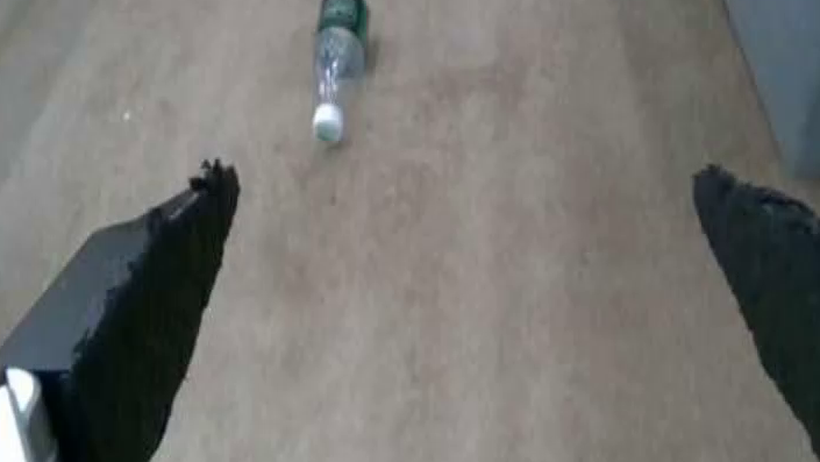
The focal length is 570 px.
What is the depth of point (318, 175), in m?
0.604
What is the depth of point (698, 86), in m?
0.541
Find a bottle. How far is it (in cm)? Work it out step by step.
Position in the image: (342, 22)
Opposite edges: (314, 64), (364, 67)
Apparent span = √((364 - 314)² + (67 - 64)²) = 50 px
True span ≈ 5.8 cm
Depth = focal length × true span / apparent span = 570 × 5.8 / 50 = 66.1 cm
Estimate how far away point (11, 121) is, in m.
0.814
